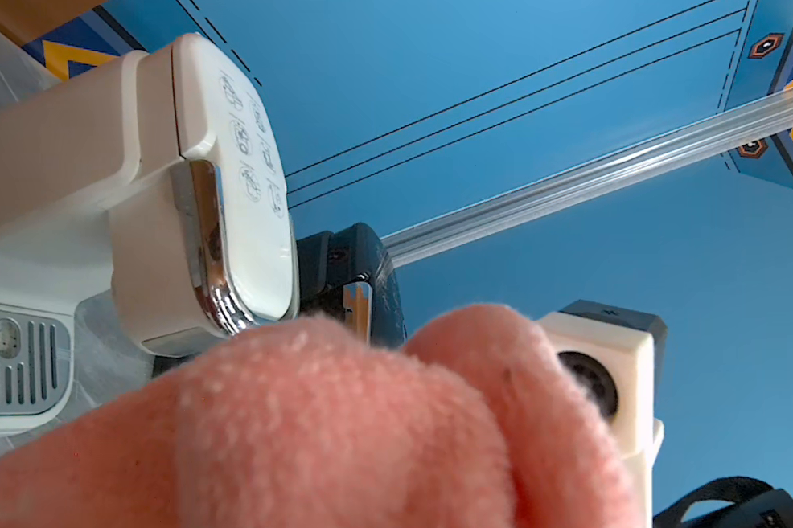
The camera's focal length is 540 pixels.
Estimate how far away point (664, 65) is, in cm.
75.2
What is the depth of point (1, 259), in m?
0.353
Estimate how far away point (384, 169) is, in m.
0.823
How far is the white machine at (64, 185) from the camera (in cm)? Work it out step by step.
Real size ≈ 16.7 cm
Edges: (28, 99), (130, 337)
Apparent size = √((130 − 28)² + (337 − 99)²) = 259 px
Distance from the camera = focal length × real size / apparent size = 540 × 16.7 / 259 = 34.8 cm
